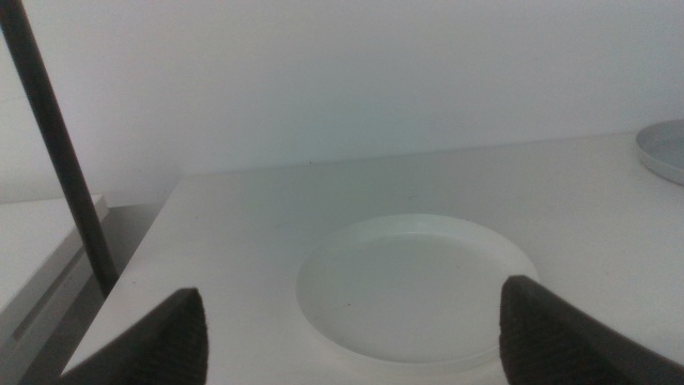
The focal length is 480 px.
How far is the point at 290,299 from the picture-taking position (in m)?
0.396

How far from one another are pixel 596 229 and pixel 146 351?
1.483 ft

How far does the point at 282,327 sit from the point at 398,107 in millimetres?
347

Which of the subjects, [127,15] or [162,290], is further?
[127,15]

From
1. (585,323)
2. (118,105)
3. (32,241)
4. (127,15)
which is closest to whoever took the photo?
(585,323)

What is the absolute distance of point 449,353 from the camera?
1.072ft

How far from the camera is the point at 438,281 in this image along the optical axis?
39.5 cm

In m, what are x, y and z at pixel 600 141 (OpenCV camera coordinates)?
(0.329, -0.069, 0.633)

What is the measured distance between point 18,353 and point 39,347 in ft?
0.080

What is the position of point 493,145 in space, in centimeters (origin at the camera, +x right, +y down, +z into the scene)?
(19.5, -6.5, 64.6)

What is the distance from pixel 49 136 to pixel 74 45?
0.237 metres

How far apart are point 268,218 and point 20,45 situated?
26.8cm

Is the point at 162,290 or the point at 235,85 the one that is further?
the point at 235,85

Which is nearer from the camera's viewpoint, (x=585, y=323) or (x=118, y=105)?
(x=585, y=323)

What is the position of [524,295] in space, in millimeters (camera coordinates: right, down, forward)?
(38, 21, 104)

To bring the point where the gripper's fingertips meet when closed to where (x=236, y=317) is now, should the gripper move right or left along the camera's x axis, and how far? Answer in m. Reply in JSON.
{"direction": "left", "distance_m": 0.091}

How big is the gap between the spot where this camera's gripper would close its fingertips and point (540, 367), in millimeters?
41

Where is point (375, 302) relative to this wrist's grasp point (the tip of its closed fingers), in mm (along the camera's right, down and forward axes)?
(19, 56, 261)

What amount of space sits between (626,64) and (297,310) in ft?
1.654

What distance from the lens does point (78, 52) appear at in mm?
580

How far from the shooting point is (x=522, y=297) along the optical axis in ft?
0.343

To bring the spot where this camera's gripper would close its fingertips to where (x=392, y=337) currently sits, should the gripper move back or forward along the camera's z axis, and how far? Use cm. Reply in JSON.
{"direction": "forward", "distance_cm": 22.5}

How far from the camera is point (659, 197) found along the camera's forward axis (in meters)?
0.495

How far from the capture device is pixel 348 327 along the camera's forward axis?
1.168 feet

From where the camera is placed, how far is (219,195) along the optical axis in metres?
0.596

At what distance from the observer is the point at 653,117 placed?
62.5 centimetres

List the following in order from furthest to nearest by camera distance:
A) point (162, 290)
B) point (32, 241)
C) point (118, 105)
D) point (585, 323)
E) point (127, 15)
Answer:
point (118, 105), point (127, 15), point (32, 241), point (162, 290), point (585, 323)
